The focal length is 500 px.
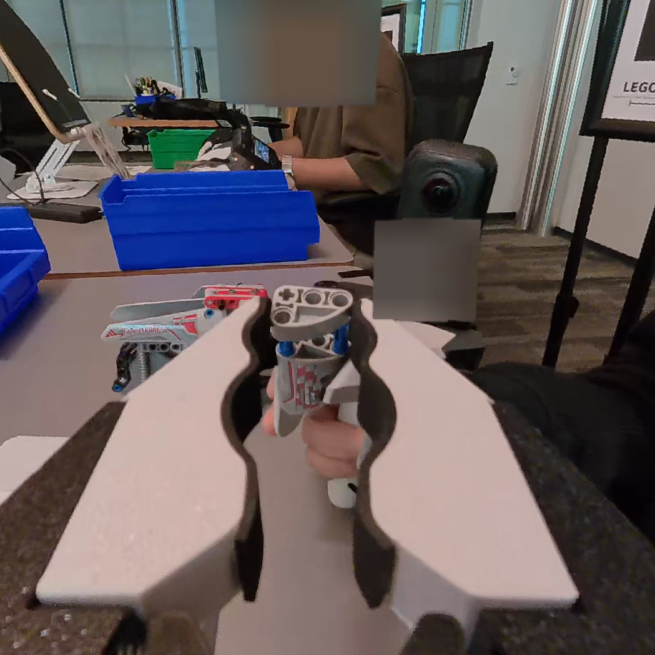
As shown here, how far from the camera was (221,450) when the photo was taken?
0.08 meters

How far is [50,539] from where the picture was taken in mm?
67

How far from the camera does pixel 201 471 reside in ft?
0.26

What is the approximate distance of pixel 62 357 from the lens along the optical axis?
46.5 centimetres

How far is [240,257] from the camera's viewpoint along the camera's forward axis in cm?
73.0

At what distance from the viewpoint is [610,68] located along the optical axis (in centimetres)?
71.6

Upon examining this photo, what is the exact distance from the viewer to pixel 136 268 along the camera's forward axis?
0.70 m

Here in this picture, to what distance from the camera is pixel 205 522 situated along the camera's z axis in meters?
0.07

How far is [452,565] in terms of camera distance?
0.216 ft
